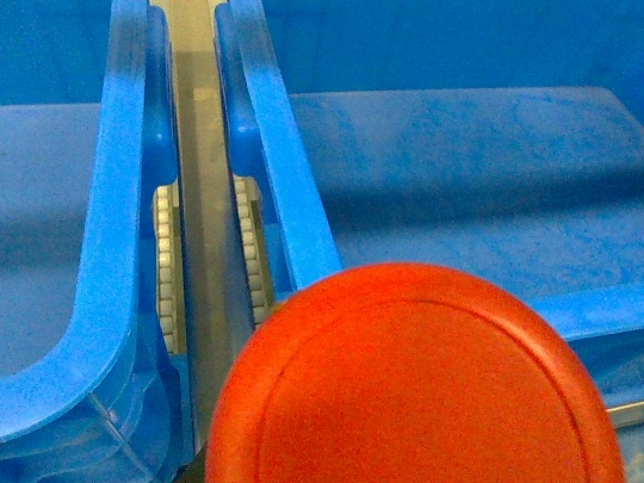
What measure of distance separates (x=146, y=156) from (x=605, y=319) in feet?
0.519

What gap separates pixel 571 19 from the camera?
43.1 centimetres

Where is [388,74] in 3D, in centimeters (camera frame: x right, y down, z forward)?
(6.0, -15.2, 43.7)

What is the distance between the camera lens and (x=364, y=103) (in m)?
0.439

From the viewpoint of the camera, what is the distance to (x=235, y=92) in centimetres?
19.8

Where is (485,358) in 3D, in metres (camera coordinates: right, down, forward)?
(0.023, 0.017, 0.069)

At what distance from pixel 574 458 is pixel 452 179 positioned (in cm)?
36.0

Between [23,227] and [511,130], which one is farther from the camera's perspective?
[511,130]

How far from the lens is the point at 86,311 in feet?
0.388

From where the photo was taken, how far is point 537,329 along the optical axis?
7.0cm

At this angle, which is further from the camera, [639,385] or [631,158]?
[631,158]

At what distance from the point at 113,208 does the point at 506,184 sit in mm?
351

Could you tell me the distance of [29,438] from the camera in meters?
0.116

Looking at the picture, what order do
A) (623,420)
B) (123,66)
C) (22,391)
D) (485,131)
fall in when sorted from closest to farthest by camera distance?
(22,391)
(123,66)
(623,420)
(485,131)

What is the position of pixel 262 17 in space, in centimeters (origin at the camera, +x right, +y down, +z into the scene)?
(-2.7, -10.2, 21.8)

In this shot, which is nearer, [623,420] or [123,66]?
[123,66]

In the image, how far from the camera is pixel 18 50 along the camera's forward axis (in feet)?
1.120

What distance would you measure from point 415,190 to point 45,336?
280 millimetres

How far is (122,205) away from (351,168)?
0.272m

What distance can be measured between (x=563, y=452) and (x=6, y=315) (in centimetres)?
31.4

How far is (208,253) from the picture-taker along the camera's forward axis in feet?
1.039

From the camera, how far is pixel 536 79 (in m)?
0.483

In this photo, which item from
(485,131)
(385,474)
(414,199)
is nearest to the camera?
(385,474)
